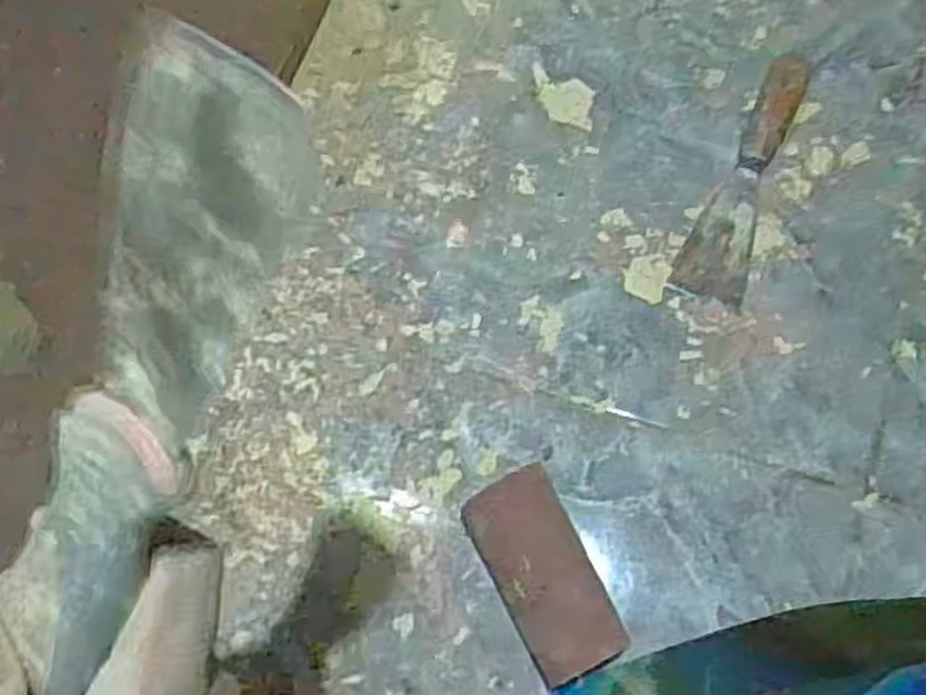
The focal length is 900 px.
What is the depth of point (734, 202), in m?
0.535
